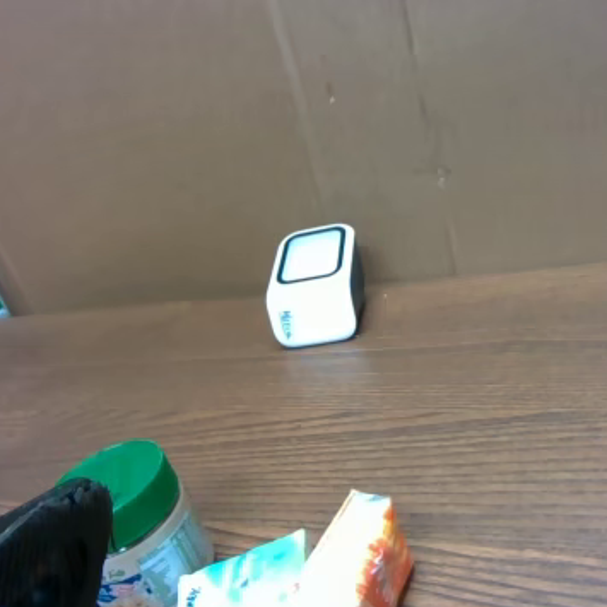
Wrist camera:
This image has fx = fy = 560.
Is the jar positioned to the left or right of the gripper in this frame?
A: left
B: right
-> A: left
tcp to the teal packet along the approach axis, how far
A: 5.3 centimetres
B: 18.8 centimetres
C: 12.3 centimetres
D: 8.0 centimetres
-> C: 12.3 centimetres
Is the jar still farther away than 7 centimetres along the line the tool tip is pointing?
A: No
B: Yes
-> B: Yes
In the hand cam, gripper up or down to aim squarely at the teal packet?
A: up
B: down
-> B: down
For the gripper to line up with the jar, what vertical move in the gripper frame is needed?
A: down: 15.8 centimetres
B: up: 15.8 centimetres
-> A: down: 15.8 centimetres
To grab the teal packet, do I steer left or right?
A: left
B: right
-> A: left
